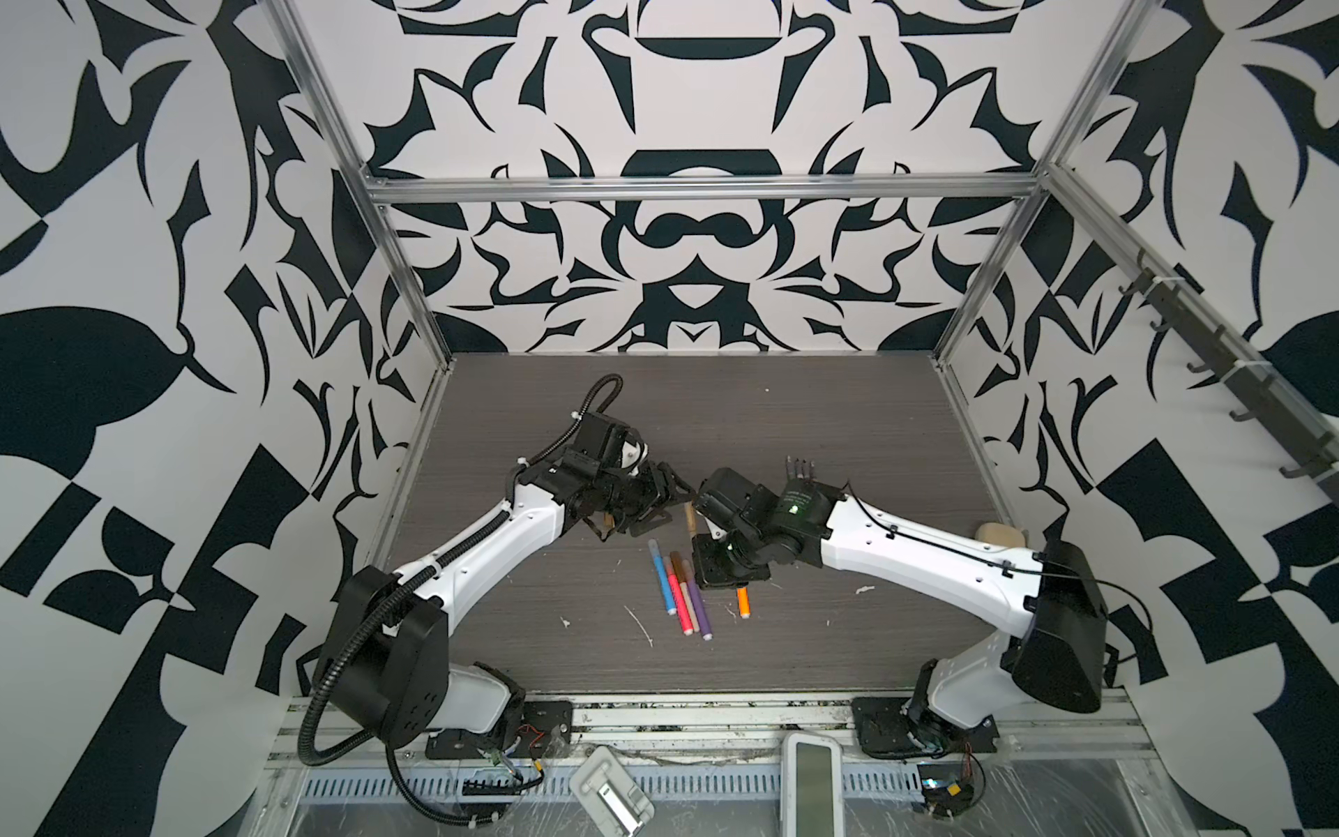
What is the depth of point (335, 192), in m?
0.89
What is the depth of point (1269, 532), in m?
0.59
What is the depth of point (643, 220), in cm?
102.2
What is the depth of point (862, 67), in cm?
81.3
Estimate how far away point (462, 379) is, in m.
1.23
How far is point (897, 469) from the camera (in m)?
1.05
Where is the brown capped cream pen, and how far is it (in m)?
(676, 558), 0.916 m
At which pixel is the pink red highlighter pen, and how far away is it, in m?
(683, 614), 0.848 m
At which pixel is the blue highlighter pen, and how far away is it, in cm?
(670, 607), 85.7 cm
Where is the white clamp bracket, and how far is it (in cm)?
(601, 781), 69.2 cm
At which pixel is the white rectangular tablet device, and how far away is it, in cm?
(812, 770), 68.2 cm
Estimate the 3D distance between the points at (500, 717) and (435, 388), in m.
0.80
